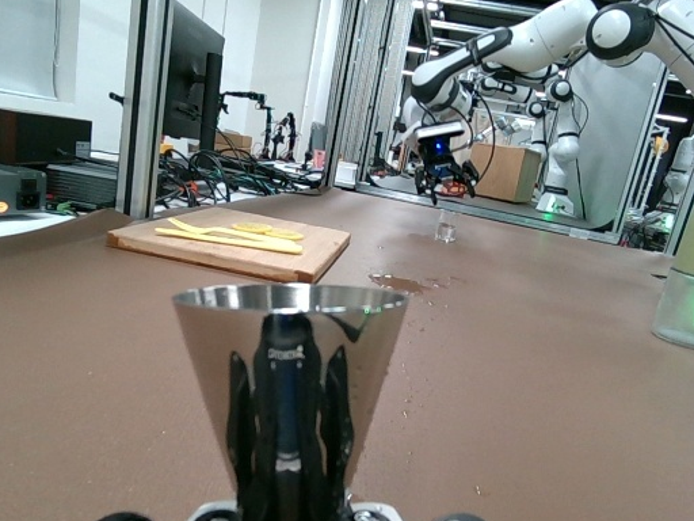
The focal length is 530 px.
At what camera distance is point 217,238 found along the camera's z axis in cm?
64.2

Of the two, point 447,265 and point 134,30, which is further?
point 447,265

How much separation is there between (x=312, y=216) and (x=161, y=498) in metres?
0.91

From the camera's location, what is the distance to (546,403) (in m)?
0.38

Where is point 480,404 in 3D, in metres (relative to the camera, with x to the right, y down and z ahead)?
(0.093, 0.101, 0.363)

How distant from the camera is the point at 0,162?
67.1cm

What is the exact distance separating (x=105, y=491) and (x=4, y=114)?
0.62 metres

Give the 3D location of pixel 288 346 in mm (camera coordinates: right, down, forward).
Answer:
(-11, 16, 95)

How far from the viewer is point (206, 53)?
1.42 metres

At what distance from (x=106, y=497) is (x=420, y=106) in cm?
107.9

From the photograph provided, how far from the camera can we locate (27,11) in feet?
8.47

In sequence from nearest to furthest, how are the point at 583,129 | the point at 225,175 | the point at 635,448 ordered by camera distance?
the point at 635,448 → the point at 225,175 → the point at 583,129

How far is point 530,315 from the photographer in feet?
2.08

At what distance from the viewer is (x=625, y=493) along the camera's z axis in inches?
11.23

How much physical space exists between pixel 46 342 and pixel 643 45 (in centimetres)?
104.1

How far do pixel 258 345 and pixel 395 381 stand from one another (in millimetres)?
290

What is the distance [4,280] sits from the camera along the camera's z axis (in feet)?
1.41

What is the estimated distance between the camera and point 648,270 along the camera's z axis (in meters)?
1.25

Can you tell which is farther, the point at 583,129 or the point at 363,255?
the point at 583,129

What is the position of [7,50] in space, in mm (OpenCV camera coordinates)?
(-1629, -1005, 2509)

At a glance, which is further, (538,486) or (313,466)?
(538,486)

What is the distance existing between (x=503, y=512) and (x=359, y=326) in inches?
7.80

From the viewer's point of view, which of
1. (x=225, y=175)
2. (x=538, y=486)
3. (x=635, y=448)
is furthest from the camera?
(x=225, y=175)
